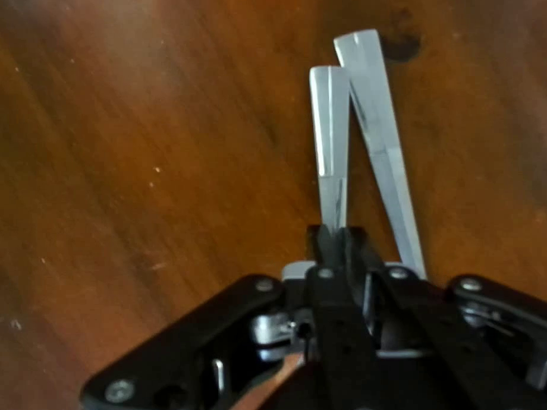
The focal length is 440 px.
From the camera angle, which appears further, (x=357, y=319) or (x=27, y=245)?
(x=27, y=245)

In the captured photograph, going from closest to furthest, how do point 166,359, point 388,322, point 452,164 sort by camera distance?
point 166,359, point 388,322, point 452,164

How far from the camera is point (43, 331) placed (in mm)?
175

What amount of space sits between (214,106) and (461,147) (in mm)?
107

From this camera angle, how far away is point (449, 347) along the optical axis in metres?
0.09

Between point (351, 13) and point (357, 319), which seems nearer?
point (357, 319)

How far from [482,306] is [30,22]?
18.7cm

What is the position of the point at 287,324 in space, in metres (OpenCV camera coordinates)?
(0.004, 0.033, 0.122)

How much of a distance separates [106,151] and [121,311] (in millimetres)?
66

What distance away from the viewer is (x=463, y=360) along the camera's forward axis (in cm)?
8.5

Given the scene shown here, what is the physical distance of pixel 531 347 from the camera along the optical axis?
10.8 cm

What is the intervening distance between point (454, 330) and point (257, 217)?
0.332ft

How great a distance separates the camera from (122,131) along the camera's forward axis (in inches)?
6.88

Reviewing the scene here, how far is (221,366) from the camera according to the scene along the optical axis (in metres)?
0.10

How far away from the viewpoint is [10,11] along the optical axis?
0.551ft

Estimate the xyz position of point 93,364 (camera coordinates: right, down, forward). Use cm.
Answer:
(-7.5, 6.6, 17.8)

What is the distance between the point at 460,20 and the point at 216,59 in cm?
10.5

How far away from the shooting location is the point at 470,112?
192mm

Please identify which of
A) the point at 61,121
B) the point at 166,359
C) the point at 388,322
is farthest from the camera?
the point at 61,121

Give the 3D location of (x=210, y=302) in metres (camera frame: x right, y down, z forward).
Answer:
(-0.016, 0.025, 0.111)

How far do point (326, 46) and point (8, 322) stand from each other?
0.17 metres

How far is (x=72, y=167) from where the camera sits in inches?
6.82

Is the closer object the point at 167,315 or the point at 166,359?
the point at 166,359
